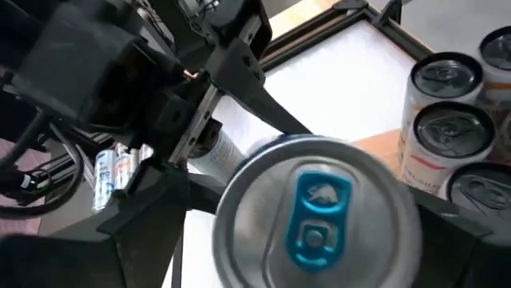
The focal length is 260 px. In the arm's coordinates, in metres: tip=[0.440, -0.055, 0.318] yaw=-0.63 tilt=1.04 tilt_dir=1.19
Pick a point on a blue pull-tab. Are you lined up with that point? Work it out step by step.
Blue pull-tab: pixel (316, 228)
Going straight down, the gripper lands at: (354, 284)
Error right in the picture ≈ 0.017 m, after correcting for the viewing angle (in raw pixels, the point is left of the landing spot)
Error up in the picture ≈ -0.026 m, after correcting for the viewing angle (in raw pixels, the point is above the landing spot)
Picture right, in the arm's axes = (cos(yaw), sin(yaw)) = (cos(-0.63), sin(-0.63)) = (0.808, -0.589)
Picture up, in the arm's axes = (-sin(yaw), cos(yaw)) = (0.589, 0.808)
Move = error right · picture right + error up · picture up = 0.017 · (0.808, -0.589) + (-0.026) · (0.589, 0.808) = (-0.002, -0.031) m
Goal = tip + move = (0.440, -0.055) + (-0.002, -0.031) = (0.438, -0.086) m
Length of the move = √((-0.002)² + (-0.031)²) = 0.031 m
Lined up (within 0.02 m)? 0.031 ≥ 0.02, so no
